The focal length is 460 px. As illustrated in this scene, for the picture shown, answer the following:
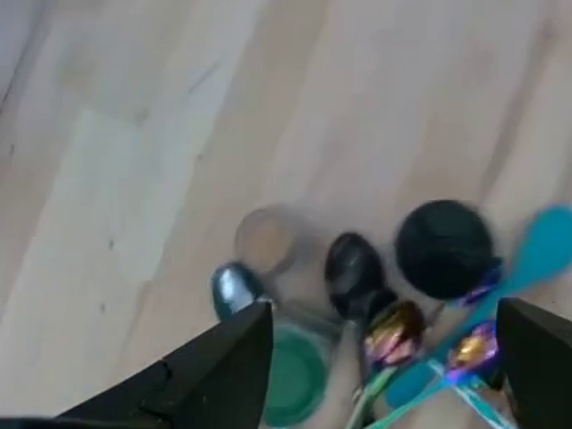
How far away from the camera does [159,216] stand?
338 millimetres

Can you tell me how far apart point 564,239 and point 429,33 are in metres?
0.168

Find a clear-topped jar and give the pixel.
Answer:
(270, 239)

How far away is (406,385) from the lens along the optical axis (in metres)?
0.290

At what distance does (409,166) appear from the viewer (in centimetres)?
31.3

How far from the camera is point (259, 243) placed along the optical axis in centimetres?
26.7

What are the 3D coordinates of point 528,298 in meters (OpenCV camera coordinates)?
(0.162, 0.056, 0.292)

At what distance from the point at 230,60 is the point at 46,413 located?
28.2cm

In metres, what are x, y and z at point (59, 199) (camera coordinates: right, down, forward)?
(-0.161, -0.010, 0.351)

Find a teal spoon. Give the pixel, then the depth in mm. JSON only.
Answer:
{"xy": [538, 248], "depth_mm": 286}

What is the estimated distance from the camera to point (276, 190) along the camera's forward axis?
0.326 m

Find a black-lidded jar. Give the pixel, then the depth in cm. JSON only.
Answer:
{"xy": [445, 250], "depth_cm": 20.0}

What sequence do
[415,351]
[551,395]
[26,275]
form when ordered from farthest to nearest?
[26,275] > [415,351] > [551,395]

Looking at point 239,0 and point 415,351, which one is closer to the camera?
point 415,351

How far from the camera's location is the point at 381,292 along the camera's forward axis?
11.76 inches

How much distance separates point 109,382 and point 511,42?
367mm

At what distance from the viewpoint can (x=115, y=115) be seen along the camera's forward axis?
1.148 feet

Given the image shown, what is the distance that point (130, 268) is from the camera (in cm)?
33.9

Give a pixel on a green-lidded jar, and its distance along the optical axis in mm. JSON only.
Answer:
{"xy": [293, 376], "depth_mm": 205}

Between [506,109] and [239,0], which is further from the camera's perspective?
[239,0]

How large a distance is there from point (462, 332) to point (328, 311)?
0.294 feet
